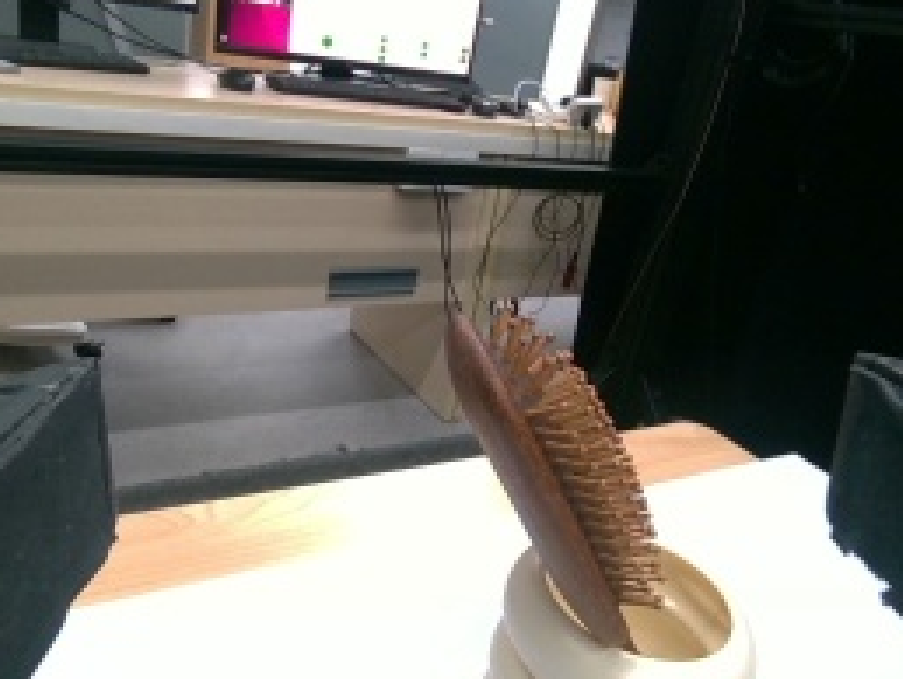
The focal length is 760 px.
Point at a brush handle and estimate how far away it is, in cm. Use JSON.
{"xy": [509, 439], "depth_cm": 23.4}
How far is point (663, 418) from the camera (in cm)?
161.9
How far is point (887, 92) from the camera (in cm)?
128.3
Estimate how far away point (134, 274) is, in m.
1.412
